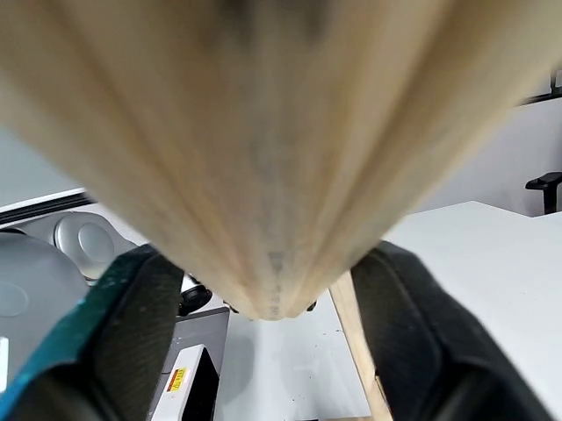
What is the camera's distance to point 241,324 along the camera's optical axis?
0.524 m

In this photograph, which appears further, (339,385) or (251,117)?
(339,385)

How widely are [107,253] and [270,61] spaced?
286mm

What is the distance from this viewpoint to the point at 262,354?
1.444 feet

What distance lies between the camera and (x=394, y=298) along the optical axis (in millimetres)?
62

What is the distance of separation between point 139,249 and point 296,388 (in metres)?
0.372

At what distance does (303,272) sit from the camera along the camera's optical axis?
0.076m

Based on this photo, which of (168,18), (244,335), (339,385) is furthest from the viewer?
(244,335)

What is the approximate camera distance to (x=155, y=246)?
0.219ft

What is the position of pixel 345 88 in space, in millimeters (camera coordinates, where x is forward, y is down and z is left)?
(45, -23, -12)

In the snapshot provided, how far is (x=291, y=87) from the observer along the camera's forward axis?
0.044 meters

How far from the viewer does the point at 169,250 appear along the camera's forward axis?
6.7 centimetres

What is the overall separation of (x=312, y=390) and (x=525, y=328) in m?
0.311

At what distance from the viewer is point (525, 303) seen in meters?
0.411

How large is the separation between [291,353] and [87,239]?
0.331 meters

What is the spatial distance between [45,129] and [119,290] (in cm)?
3.6

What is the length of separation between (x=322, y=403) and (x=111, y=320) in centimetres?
36.3

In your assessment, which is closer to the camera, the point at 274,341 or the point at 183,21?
the point at 183,21

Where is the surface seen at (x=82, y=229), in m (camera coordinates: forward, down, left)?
(0.249, 0.004, 0.181)

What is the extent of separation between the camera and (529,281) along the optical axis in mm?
452

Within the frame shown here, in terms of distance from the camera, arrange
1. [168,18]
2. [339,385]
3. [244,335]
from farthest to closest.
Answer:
1. [244,335]
2. [339,385]
3. [168,18]

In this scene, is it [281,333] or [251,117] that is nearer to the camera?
[251,117]

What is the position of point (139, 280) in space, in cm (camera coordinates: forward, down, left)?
(6.5, 1.3, 3.3)
